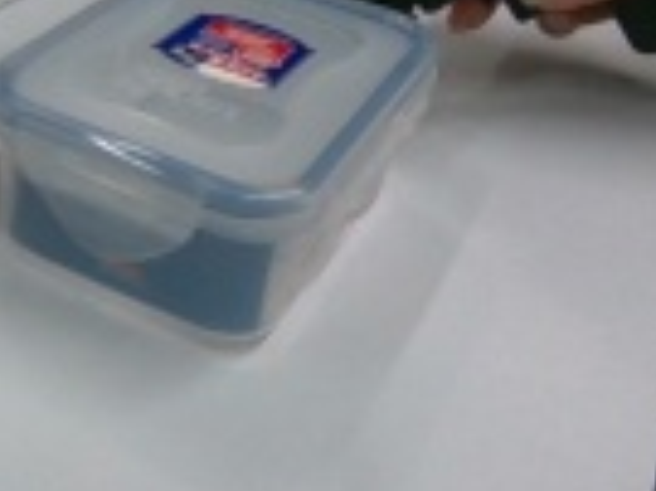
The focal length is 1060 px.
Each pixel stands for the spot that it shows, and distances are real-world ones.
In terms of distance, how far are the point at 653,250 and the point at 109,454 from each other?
18.6 cm

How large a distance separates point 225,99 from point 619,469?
0.124 m

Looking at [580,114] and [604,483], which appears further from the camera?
[580,114]

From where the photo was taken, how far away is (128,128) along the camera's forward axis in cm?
24.6

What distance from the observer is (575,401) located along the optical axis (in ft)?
0.921

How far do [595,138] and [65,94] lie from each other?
0.691ft

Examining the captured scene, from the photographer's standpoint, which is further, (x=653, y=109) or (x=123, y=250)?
(x=653, y=109)

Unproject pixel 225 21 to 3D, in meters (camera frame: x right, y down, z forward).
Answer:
(-0.030, -0.065, 0.303)

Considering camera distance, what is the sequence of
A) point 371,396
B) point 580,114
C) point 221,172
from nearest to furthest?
point 221,172 → point 371,396 → point 580,114

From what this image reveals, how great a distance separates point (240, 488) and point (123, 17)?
13.6 centimetres

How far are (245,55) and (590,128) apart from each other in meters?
0.160

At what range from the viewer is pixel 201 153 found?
244 millimetres

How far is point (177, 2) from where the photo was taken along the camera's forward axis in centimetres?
30.7

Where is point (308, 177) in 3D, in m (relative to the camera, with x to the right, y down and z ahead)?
(-0.005, -0.016, 0.248)

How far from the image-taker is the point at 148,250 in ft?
0.838

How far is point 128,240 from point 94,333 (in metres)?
0.025

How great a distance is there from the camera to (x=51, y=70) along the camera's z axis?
0.856ft

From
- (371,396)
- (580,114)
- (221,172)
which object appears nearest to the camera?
(221,172)

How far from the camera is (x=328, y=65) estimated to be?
0.960 ft

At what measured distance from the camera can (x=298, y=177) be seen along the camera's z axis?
247 mm

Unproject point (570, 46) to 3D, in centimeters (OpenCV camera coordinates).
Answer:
(9.7, -8.3, 46.0)

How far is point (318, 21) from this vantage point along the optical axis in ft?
1.032
